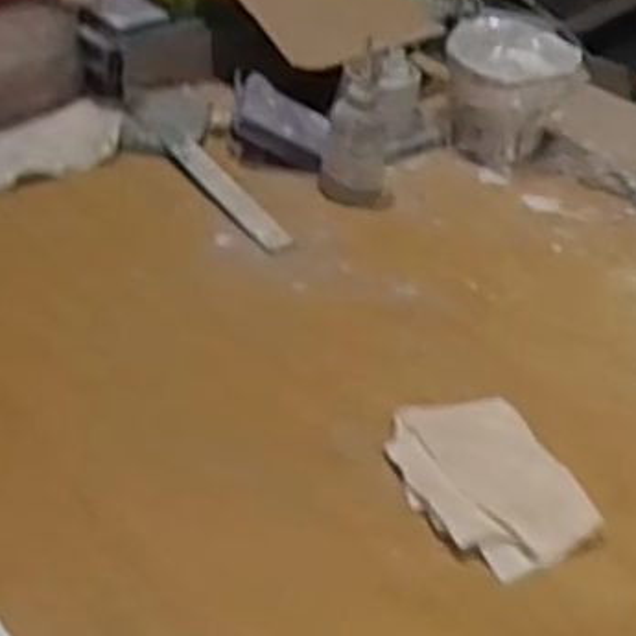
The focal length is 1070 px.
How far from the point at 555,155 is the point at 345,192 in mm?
272

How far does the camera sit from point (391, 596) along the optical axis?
69.6 centimetres

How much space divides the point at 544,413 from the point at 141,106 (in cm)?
61.9

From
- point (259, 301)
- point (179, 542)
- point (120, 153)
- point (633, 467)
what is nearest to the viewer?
point (179, 542)

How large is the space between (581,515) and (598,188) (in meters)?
0.506

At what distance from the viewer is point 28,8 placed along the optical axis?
1173mm

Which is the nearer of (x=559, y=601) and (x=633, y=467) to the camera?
(x=559, y=601)

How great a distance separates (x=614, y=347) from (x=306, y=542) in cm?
36.1

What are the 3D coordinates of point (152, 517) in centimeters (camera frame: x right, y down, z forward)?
(-10.9, 13.1, 69.5)

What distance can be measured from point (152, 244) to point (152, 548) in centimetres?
38.7

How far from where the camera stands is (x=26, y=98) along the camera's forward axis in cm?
119.6

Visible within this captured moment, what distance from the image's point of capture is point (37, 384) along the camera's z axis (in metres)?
0.782

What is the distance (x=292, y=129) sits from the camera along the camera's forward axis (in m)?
1.129

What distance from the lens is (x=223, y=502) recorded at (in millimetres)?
725

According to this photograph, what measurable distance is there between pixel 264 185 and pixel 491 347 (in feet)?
1.049

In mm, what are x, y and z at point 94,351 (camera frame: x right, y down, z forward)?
(-174, 26, 833)

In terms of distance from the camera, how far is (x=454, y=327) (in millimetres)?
926

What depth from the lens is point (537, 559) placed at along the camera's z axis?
2.387ft

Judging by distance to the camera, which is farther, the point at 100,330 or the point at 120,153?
the point at 120,153

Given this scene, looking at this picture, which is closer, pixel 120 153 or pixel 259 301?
pixel 259 301

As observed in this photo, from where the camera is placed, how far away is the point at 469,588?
2.316ft

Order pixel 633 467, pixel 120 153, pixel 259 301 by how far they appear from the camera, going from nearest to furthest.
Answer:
pixel 633 467
pixel 259 301
pixel 120 153

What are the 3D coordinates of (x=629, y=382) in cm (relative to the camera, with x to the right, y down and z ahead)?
(25.6, 5.4, 89.2)
